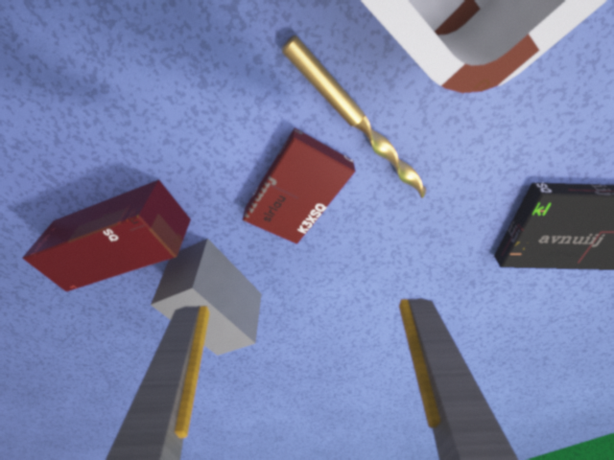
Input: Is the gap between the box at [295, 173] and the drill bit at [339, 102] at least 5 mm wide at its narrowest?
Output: Yes
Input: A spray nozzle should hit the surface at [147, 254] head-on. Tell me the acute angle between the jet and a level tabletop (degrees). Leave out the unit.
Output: 90
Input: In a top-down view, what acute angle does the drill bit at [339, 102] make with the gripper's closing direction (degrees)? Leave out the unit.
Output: 47
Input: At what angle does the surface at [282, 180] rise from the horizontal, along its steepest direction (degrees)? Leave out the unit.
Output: 0
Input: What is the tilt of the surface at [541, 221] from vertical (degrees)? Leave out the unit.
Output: 90
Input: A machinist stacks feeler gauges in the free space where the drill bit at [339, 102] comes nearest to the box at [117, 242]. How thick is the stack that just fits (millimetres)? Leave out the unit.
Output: 90
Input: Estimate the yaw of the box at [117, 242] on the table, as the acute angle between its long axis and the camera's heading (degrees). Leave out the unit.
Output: 68
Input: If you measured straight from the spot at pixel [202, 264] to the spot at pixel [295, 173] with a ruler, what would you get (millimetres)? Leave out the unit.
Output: 75
